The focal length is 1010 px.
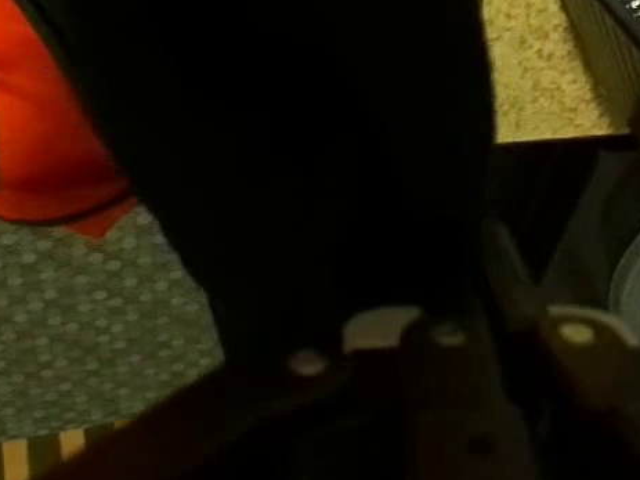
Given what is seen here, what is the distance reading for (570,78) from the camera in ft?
2.19

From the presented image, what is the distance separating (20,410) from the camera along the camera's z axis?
3.389ft

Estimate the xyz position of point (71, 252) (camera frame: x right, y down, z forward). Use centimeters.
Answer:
(-22.3, 1.1, 89.9)

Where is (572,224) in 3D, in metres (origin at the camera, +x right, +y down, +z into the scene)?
(0.215, -0.014, 0.877)

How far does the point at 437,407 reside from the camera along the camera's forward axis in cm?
10.8

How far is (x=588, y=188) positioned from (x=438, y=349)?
75.4 cm

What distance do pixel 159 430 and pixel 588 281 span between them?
872mm

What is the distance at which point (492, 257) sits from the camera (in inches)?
6.18

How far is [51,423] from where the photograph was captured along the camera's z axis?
41.75 inches

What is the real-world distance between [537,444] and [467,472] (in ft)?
0.13

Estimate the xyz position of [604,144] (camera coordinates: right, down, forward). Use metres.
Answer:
(0.222, -0.075, 0.802)

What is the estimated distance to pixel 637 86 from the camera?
0.55 m

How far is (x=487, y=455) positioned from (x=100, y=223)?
1.012ft

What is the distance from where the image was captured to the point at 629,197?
86.2 centimetres

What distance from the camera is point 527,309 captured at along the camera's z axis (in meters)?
0.14

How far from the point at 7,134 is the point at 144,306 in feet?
2.09

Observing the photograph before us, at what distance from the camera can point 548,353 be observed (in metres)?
0.13
